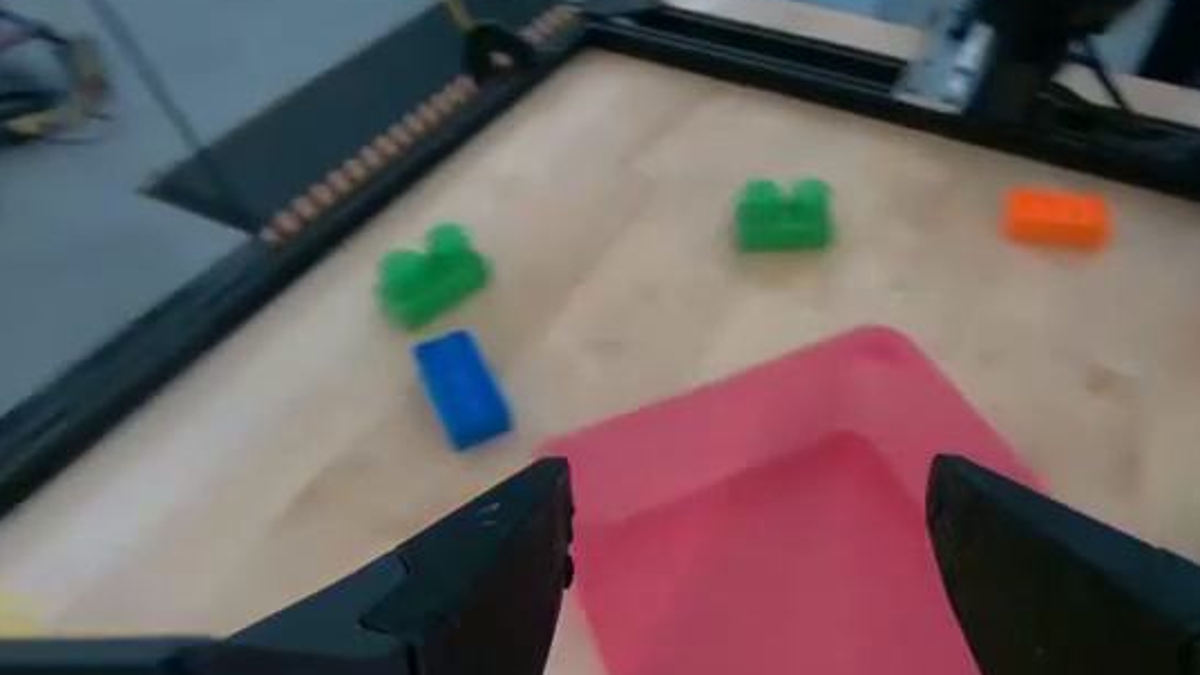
Reading the scene right to left like a line of text, which comes first, the green block at (430, 278) or the orange block at (1049, 220)?
The orange block.
To nest the orange block at (1049, 220) onto the green block at (430, 278), which horizontal direction must the orange block at (1049, 220) move as the camera sees it: left or right?
Left.
Which border of the frame, left or right, lies furthest from the pink tray at (787, 656)?
Left.
